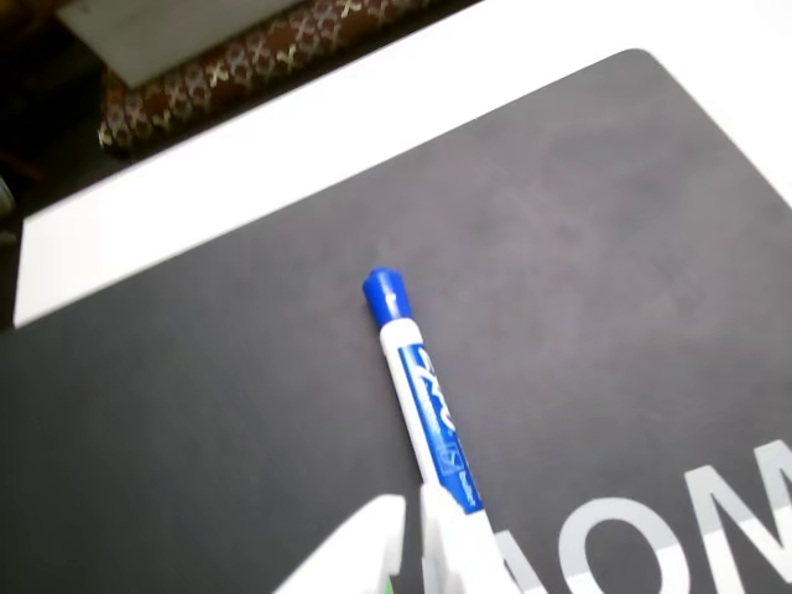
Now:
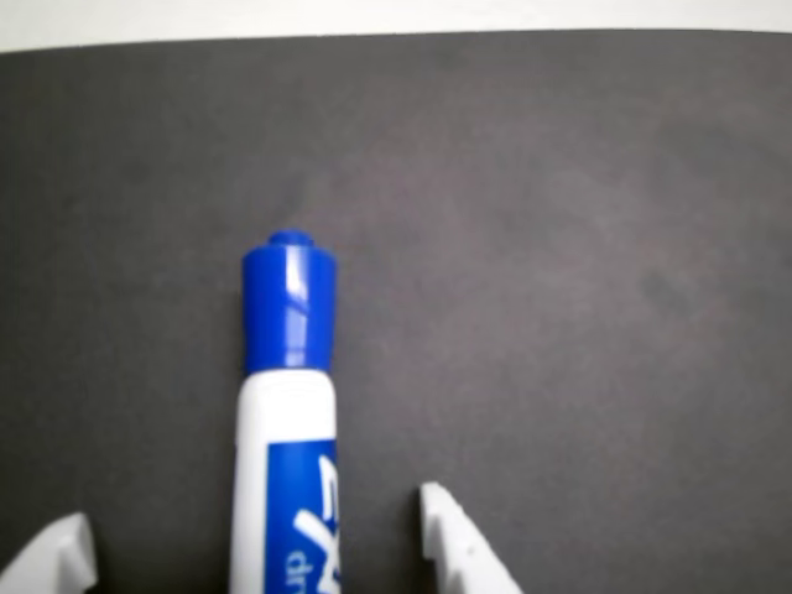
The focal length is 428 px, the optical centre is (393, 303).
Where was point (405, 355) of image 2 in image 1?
[445, 305]
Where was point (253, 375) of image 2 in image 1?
[382, 326]
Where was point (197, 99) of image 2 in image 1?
[313, 225]
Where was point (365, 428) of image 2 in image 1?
[437, 341]
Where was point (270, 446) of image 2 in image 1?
[398, 349]
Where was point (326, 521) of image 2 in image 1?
[428, 370]
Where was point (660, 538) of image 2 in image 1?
[589, 346]
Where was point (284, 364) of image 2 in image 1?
[392, 318]
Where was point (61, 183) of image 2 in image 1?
[270, 284]
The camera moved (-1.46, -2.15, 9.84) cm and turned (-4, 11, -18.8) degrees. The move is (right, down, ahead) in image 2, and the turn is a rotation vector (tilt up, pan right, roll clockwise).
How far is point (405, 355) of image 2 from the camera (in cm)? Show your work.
In image 1: (445, 305)
Lens distortion: small
With the camera's turn undone = (445, 305) rotated by (4, -11, 18.8) degrees = (365, 279)
Parallax in y = 279 − 355 = -76 px
Pixels from centre = 279 − 303 = -24 px
Depth = (focal length × move down − pixels from centre × move ahead) ÷ parallax = (428 × (-2.15) − (-24) × 9.84) ÷ (-76) = (-920.2 − (-236.16)) ÷ (-76) = -684.04 ÷ (-76) = 9.0 cm
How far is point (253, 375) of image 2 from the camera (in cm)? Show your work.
In image 1: (382, 326)
Lens distortion: small
With the camera's turn undone = (382, 326) rotated by (4, -11, 18.8) degrees = (298, 278)
Parallax in y = 278 − 375 = -97 px
Pixels from centre = 278 − 303 = -25 px
Depth = (focal length × move down − pixels from centre × move ahead) ÷ parallax = (428 × (-2.15) − (-25) × 9.84) ÷ (-97) = (-920.2 − (-246)) ÷ (-97) = -674.2 ÷ (-97) = 7.0 cm
